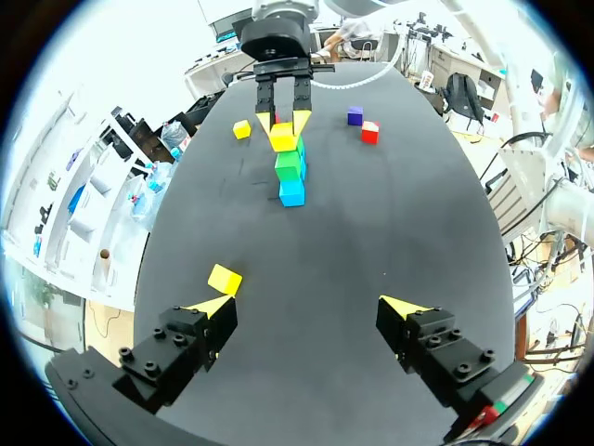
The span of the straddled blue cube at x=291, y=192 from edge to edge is 3.5 cm.
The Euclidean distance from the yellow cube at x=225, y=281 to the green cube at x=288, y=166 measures 16.8 cm.
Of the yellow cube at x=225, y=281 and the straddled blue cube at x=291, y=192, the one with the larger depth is the straddled blue cube.
